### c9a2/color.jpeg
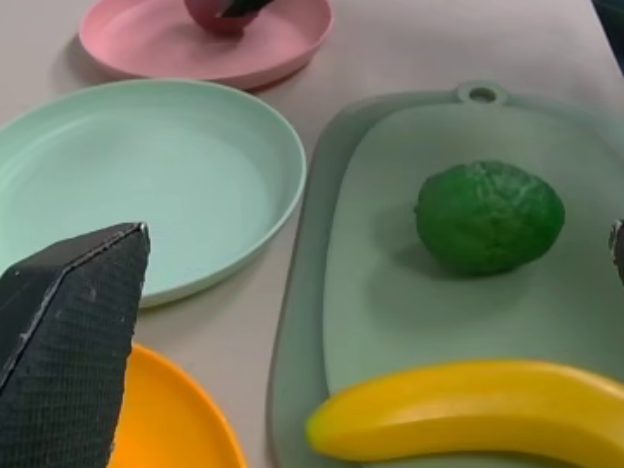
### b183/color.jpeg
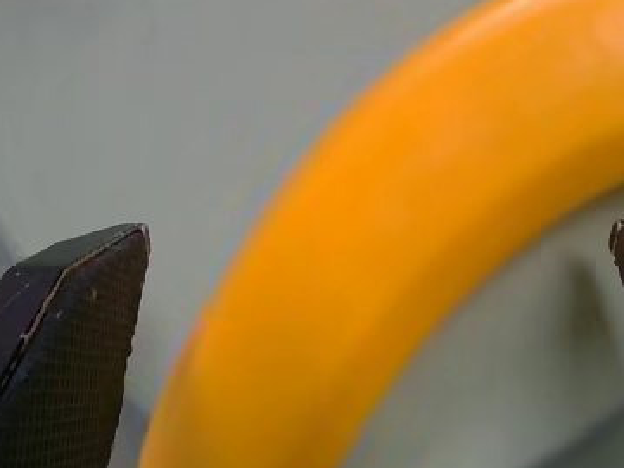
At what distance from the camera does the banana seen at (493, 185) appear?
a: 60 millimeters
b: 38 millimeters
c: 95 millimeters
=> c
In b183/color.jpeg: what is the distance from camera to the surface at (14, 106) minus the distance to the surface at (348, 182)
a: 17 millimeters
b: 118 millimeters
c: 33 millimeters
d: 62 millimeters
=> d
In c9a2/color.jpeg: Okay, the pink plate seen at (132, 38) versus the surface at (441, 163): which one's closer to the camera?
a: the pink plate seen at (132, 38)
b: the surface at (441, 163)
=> b
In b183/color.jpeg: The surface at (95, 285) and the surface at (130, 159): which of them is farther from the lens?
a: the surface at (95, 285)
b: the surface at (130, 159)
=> b
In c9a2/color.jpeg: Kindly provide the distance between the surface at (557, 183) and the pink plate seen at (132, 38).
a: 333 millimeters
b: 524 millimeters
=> a
